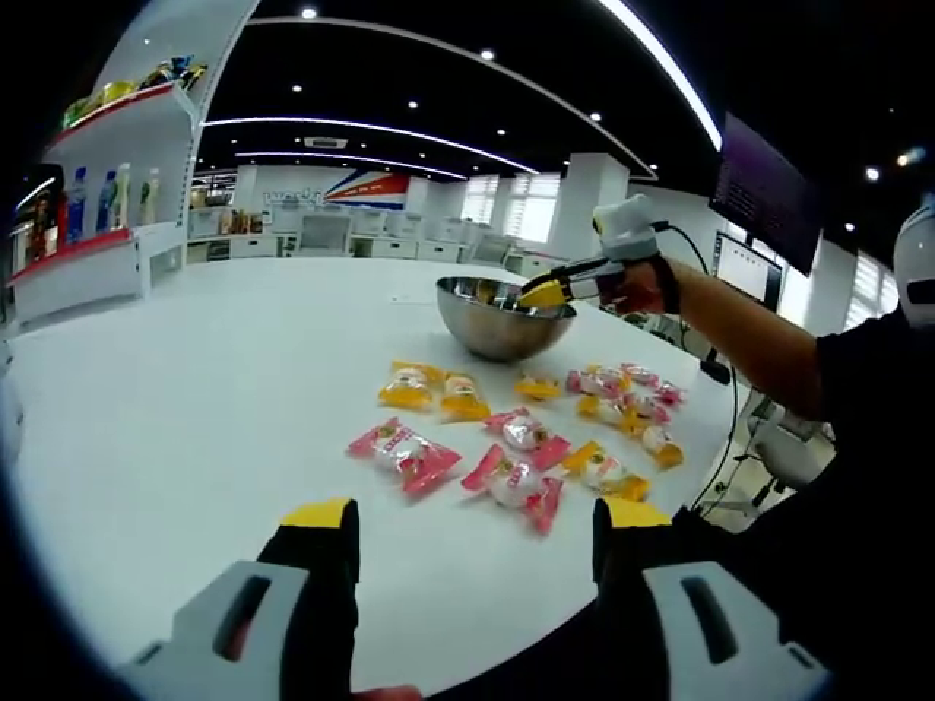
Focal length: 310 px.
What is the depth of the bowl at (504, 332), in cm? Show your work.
Actual span ~ 15.4 cm
Edges: (440, 309), (562, 335)
Apparent span = sqrt((562 - 440)**2 + (335 - 309)**2) = 125 px
Depth = focal length * actual span / apparent span = 310 * 15.4 / 125 = 38.2 cm
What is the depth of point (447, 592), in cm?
13.1
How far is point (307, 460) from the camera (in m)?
0.20
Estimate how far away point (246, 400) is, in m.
0.23
